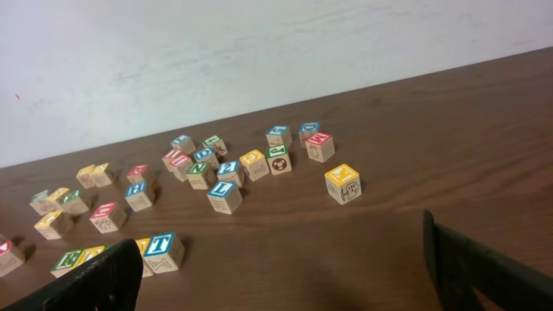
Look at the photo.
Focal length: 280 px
Would a 10 centimeters advance of the TCP along its approach vector fall short of the yellow block at (342, 173)? (Y/N) Y
How far to go forward till I'm level with the pale block at (108, 217) in cm? Just the number. 24.2
Tell me the sideways distance I'd have to cover to line up with the pale block at (108, 217). Use cm. Just the number. Positive means right. -23.1
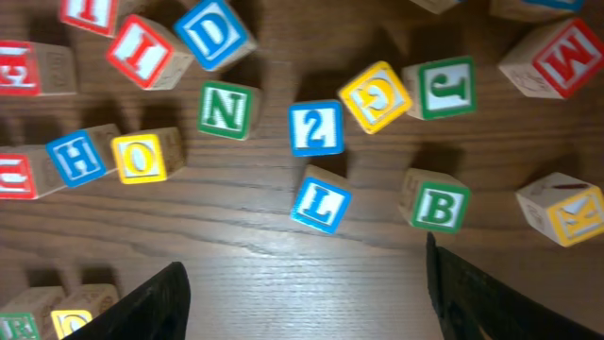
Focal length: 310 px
Would a 14 centimeters advance of the TCP along its approach vector fall short of the yellow block at (137, 149)? (Y/N) N
How far to go forward till I'm level with the green-faced block at (229, 100) in cm? Just the number. 10.3
Tell me the sideways distance I'd have to cover to line up with the yellow block at (137, 149). Use cm. Just the number. Use signs: + is right. -9.9
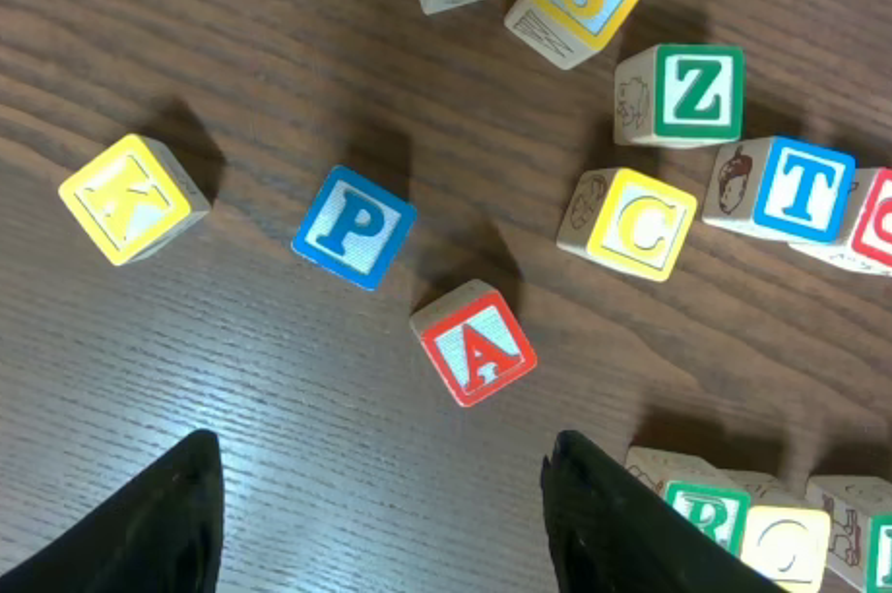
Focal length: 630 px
Would a 9 centimeters advance of the TCP along its approach vector fall short of the yellow-faced cube at (631, 214)? (Y/N) Y
How far to go forward till I'm level with the block at (134, 202) in cm? Just the number. 10.7
Tell me the sideways distance I'd have to cover to line up with the block at (134, 202). Use cm. Just the number. Positive means right. -7.4
